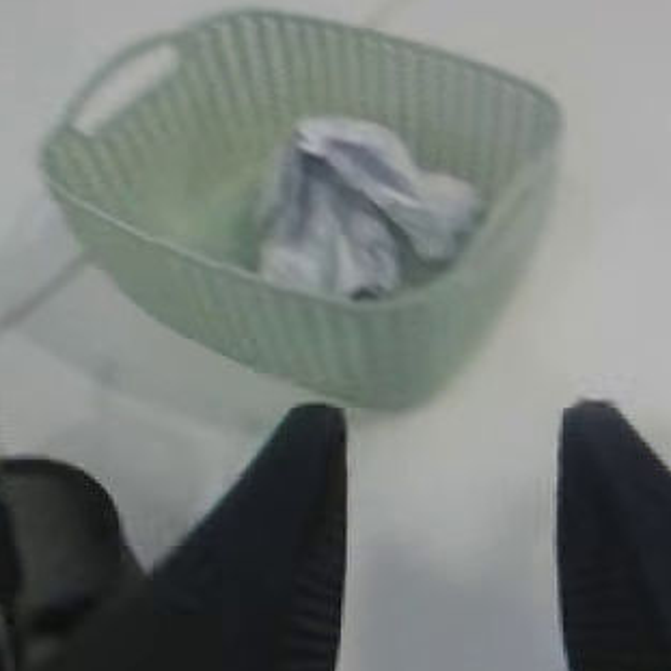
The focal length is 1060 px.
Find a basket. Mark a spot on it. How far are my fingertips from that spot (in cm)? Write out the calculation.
Where the fingertips would meet: pixel (450, 479), depth: about 12.0 cm
Basket: pixel (154, 175), depth: about 52.8 cm
Forward = object depth - fingertip depth = 52.8 - 12.0 = 40.8 cm
Right of the fingertips: about -14.0 cm
Down from the fingertips: about -4.4 cm
Straight-line distance = sqrt(forward^2 + right^2 + down^2) = sqrt(40.8^2 + (-14.0)^2 + (-4.4)^2) = 43.4 cm
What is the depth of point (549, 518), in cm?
41.3
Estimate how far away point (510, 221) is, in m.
0.416
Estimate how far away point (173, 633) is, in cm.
7.5
